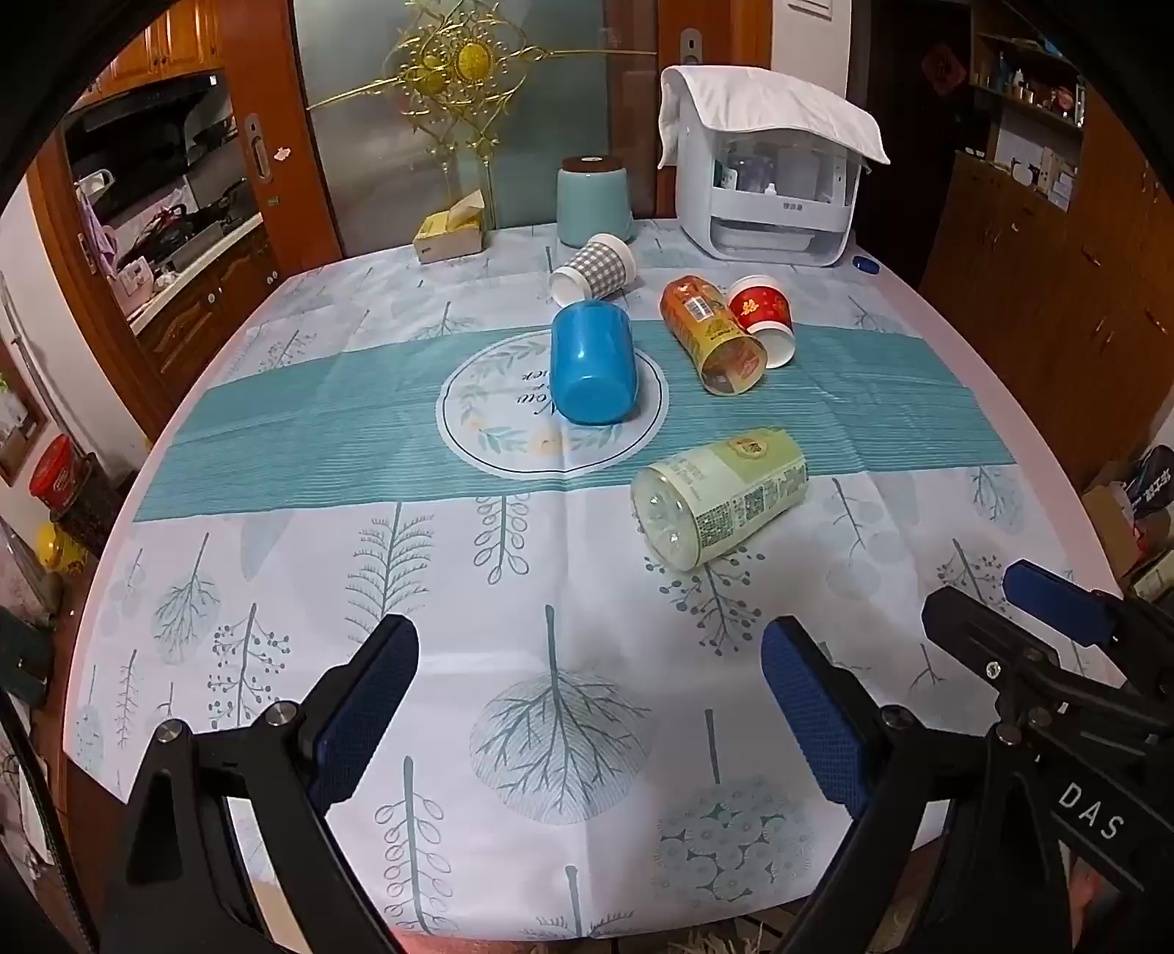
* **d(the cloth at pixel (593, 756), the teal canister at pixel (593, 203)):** 632mm
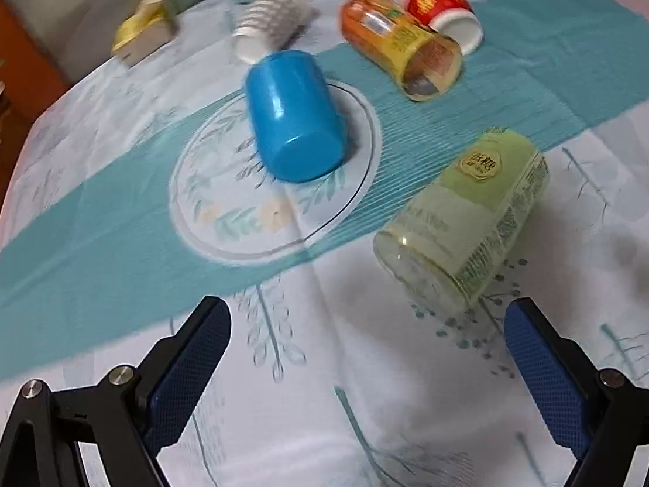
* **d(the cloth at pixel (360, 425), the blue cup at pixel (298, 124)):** 201mm
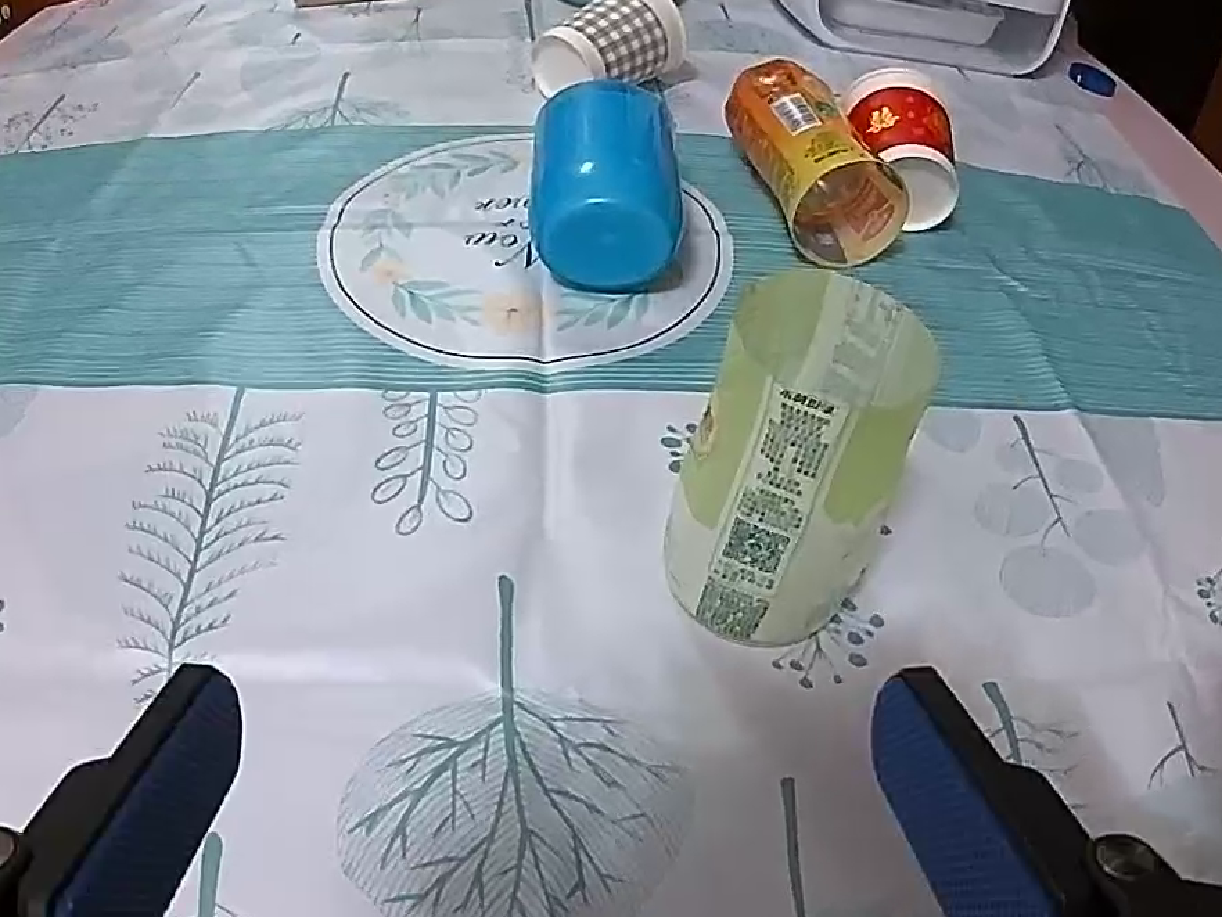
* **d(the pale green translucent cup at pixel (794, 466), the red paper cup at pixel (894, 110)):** 309mm
